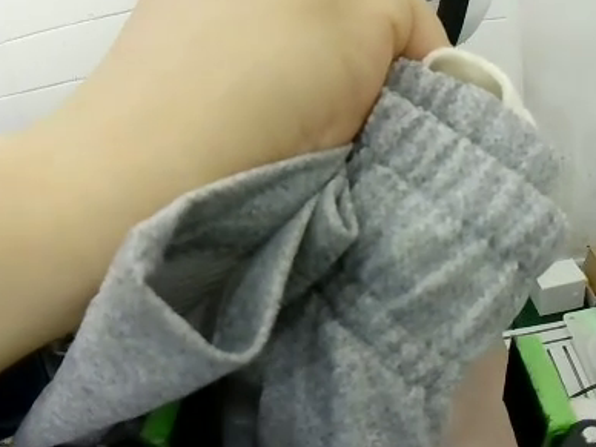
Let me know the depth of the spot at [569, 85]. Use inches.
62.2 in
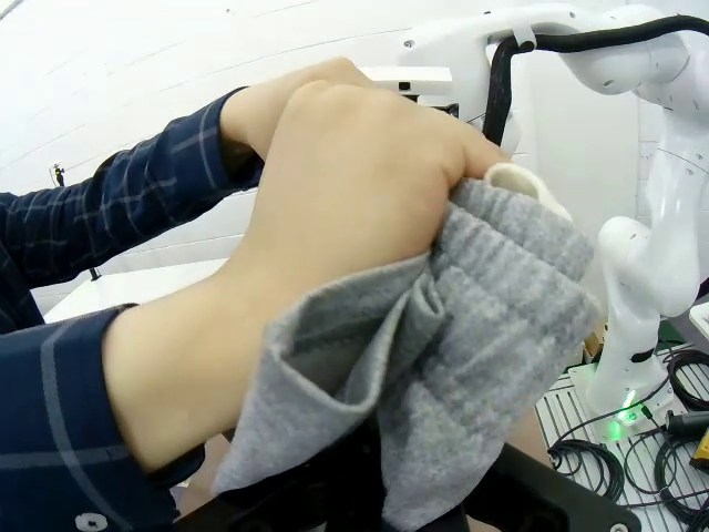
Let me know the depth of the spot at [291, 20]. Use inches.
54.5 in
